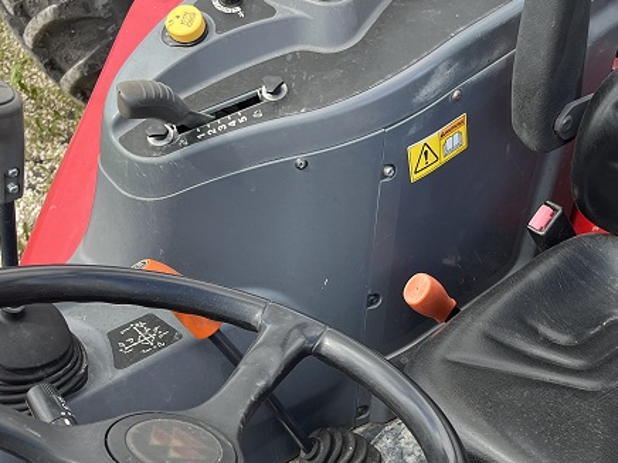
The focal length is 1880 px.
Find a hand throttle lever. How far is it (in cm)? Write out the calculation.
Position in the image: (158, 105)
Edge pixels: (116, 89), (213, 119)
Apparent size = √((213 - 116)² + (119 - 89)²) = 102 px
True size ≈ 11.4 cm
Distance = focal length × true size / apparent size = 1880 × 11.4 / 102 = 210.1 cm
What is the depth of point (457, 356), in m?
2.236
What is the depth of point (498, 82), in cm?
239.0
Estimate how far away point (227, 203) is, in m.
2.238
